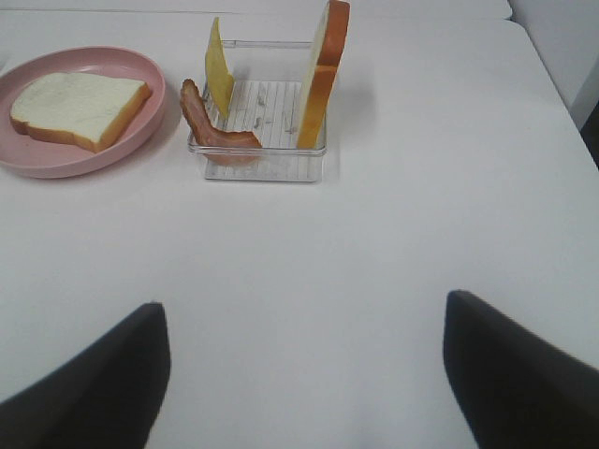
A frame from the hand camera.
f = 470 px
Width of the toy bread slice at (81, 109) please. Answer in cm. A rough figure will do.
About 13cm, judging by the image.

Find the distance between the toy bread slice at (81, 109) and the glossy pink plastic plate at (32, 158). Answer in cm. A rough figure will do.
It comes to 7cm.

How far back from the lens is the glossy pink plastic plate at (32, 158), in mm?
488mm from the camera.

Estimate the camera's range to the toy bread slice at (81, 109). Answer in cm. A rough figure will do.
The toy bread slice at (81, 109) sits about 50cm away.

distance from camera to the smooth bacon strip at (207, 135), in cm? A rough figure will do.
The camera is 45cm from the smooth bacon strip at (207, 135).

